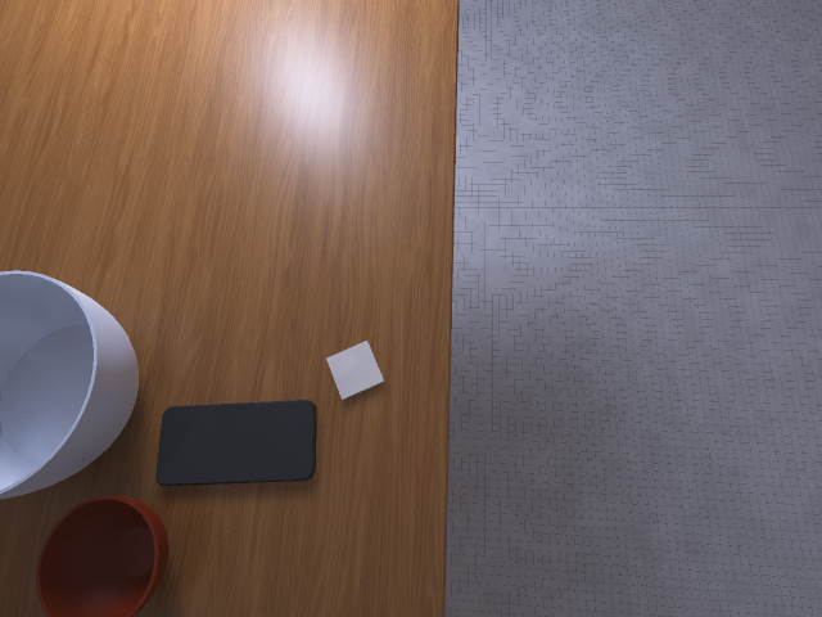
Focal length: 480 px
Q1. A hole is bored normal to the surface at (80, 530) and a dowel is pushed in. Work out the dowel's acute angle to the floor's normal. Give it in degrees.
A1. 65°

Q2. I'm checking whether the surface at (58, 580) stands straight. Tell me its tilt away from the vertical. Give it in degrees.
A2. 16°

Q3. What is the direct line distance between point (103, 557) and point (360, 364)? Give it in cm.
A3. 30 cm

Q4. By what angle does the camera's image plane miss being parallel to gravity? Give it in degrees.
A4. 72°

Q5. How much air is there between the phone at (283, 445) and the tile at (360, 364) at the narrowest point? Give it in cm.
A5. 3 cm

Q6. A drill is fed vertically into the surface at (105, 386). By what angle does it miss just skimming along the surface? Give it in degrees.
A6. 2°

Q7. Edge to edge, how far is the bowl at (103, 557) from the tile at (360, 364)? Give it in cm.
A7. 19 cm

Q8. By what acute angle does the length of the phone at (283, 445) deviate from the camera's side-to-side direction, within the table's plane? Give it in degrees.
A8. 2°

